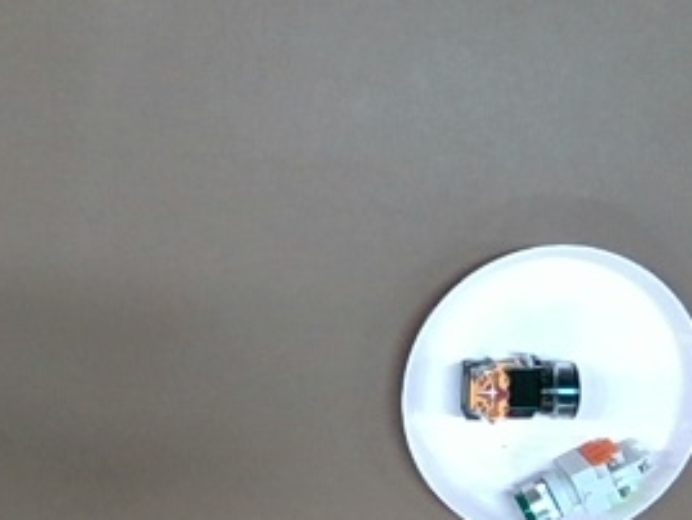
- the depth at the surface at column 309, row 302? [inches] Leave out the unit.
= 24
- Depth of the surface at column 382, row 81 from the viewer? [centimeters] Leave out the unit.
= 61
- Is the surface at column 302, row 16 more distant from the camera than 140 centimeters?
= no
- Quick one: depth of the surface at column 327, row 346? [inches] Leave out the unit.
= 24
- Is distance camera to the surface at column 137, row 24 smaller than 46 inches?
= yes
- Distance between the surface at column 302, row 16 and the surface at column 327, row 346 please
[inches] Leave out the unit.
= 8
